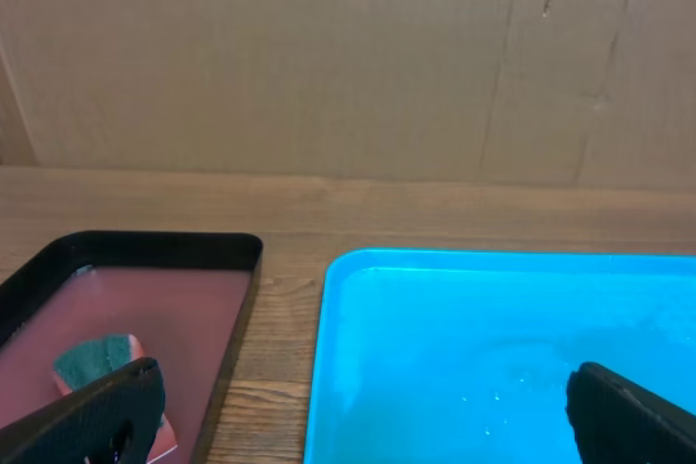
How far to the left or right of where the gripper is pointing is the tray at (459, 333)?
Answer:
right by 3.0 inches
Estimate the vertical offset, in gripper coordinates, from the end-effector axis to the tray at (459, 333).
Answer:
down by 6.0 inches
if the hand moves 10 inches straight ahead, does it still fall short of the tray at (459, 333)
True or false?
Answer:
false
